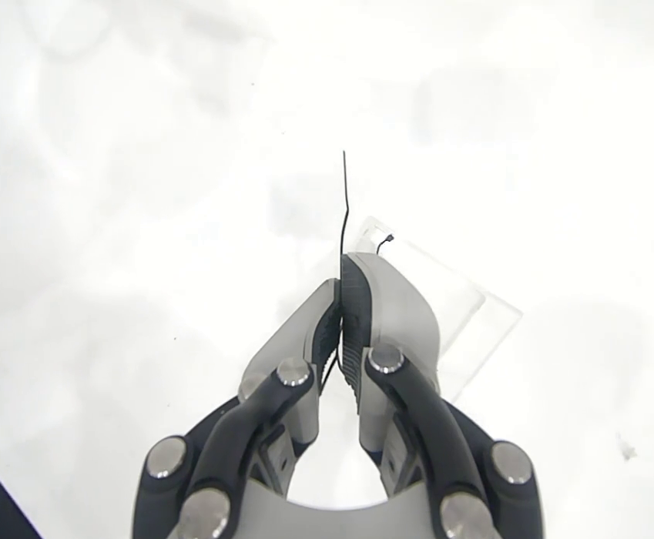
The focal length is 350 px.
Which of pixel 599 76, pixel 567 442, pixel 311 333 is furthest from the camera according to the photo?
pixel 567 442

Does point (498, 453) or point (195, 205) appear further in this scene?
point (195, 205)

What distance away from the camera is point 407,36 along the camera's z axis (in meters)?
0.199

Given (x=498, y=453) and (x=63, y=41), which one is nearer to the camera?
(x=498, y=453)

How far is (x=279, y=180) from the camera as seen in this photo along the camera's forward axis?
218 mm

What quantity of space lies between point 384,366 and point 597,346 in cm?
19.5

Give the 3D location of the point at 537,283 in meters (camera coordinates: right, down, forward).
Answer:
(0.129, 0.009, 0.205)

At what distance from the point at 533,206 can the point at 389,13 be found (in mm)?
140

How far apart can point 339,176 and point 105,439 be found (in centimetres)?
25.6

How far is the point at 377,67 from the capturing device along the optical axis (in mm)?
203

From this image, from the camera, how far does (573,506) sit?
8.53 inches

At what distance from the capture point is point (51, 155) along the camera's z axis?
0.774 ft

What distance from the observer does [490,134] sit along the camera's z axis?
0.199 m

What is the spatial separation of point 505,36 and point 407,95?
0.061 metres

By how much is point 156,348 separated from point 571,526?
0.305 meters

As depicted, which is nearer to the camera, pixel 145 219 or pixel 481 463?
pixel 481 463

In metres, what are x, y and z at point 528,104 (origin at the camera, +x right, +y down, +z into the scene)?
(0.117, -0.095, 0.195)

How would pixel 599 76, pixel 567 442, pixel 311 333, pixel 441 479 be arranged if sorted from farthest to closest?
pixel 567 442, pixel 599 76, pixel 311 333, pixel 441 479

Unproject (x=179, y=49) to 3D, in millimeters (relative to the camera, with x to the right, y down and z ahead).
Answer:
(-90, -134, 216)

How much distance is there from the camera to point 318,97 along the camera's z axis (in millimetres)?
209

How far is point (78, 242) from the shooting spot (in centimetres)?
24.2

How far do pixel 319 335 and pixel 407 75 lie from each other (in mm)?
174

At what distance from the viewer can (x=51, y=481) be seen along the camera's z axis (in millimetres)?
268
